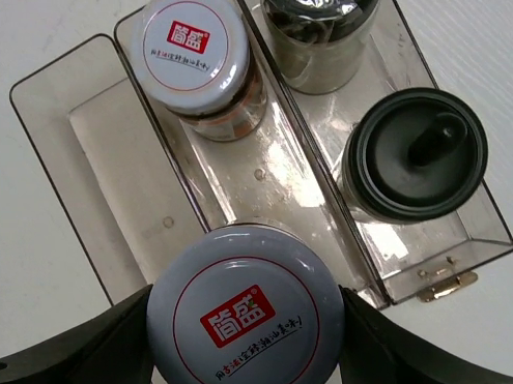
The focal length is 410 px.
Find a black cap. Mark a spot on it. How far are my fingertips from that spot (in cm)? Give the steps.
Where the fingertips would meet: pixel (249, 295), depth: about 14.9 cm
Black cap: pixel (417, 148), depth: about 17.0 cm
Forward = object depth - fingertip depth = 17.0 - 14.9 = 2.1 cm
Right of the fingertips: about 6.9 cm
Down from the fingertips: about -5.9 cm
Straight-line distance = sqrt(forward^2 + right^2 + down^2) = sqrt(2.1^2 + 6.9^2 + (-5.9)^2) = 9.3 cm
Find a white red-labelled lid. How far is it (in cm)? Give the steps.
Position in the image: (189, 52)
Edge pixels: (131, 55), (249, 55)
Size in pixels = 249 - 131 = 118 px
Physical size: about 6.1 cm
Distance = focal length * physical size / size in pixels = 410 * 6.1 / 118 = 21.2 cm
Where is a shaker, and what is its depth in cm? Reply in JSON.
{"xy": [320, 32], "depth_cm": 19.4}
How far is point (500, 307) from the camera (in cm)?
29.3
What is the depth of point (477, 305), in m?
0.295
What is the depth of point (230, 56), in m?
0.202
